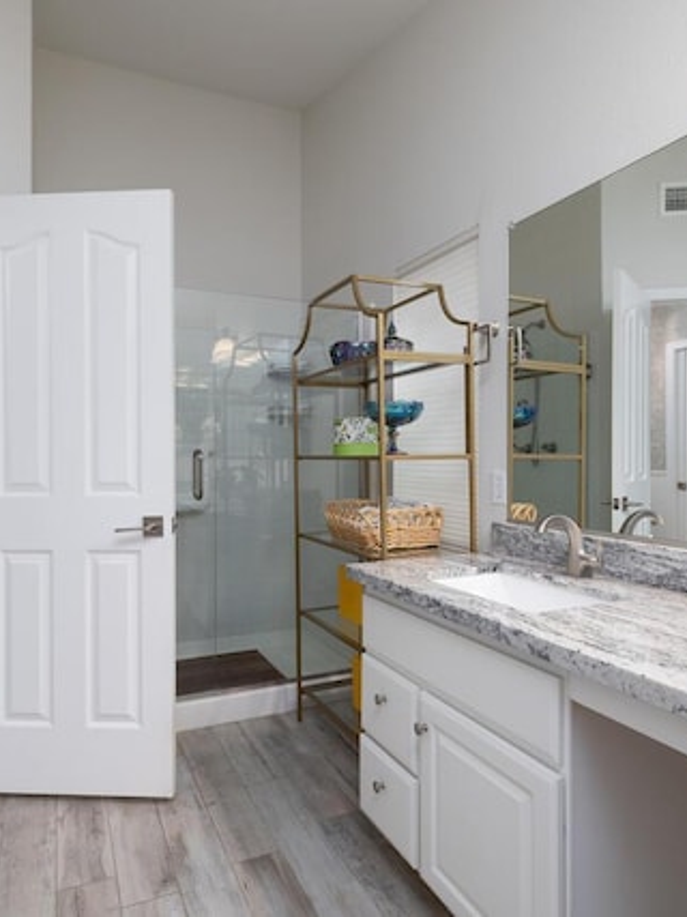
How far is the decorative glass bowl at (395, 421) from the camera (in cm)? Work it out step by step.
Edge pixels: (365, 407), (423, 407)
Real size ≈ 21.8 cm
Size in the image = 423 - 365 = 58 px
Focal length ≈ 570 px
Depth = focal length * real size / size in the image = 570 * 21.8 / 58 = 214.2 cm
